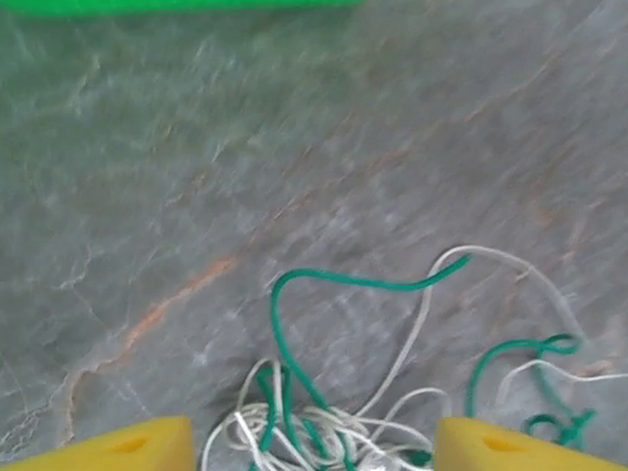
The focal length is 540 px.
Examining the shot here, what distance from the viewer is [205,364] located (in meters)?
0.21

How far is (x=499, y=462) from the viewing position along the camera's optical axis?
0.07 m

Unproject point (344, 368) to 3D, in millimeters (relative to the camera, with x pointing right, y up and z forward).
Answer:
(14, -58, 236)

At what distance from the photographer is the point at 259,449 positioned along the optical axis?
205mm

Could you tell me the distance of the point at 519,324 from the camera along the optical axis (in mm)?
285

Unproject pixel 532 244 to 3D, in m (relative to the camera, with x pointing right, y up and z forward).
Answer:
(0.121, -0.005, 0.300)

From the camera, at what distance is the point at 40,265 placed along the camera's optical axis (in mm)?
192

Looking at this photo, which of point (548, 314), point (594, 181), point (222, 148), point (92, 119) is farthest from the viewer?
point (594, 181)

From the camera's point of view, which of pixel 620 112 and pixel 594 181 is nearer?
pixel 594 181

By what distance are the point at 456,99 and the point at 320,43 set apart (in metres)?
0.08

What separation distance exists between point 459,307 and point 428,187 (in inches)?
2.44

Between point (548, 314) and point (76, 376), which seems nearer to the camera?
point (76, 376)

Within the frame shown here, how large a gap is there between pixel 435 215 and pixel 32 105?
18.7 centimetres

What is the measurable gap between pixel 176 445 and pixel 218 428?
0.13 metres

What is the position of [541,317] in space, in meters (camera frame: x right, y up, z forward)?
(0.123, -0.044, 0.293)

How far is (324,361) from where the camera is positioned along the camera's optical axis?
0.23 m

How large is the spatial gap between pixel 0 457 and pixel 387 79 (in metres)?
0.23

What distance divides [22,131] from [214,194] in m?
0.07

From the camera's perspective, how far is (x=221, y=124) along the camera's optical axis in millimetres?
234

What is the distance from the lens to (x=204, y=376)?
20.9 centimetres

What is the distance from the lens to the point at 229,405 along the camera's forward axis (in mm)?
211

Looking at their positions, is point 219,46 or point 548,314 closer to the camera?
point 219,46

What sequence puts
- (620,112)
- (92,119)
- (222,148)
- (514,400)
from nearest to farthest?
(92,119) < (222,148) < (514,400) < (620,112)
